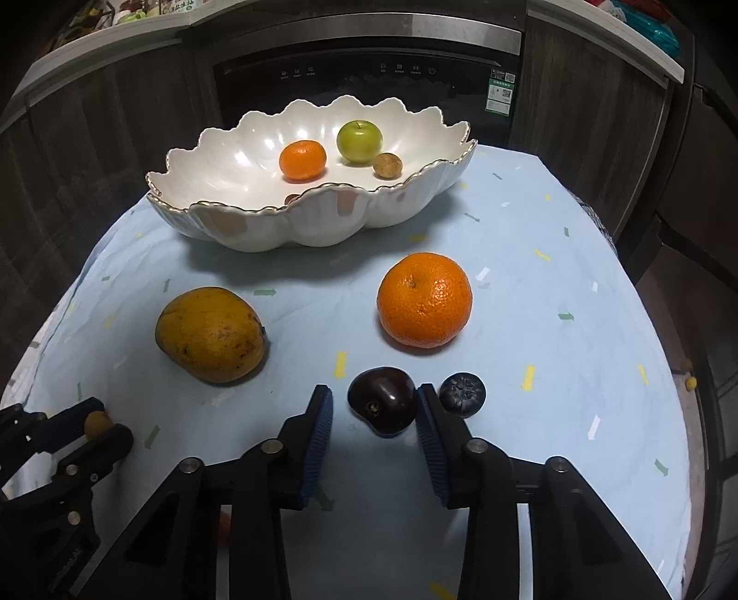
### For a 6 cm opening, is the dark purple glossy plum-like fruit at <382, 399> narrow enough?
Yes.

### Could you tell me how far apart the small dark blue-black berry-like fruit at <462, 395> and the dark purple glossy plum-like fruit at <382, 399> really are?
approx 3.7 cm

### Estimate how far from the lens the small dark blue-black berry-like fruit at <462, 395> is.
About 11.6 cm from the camera.

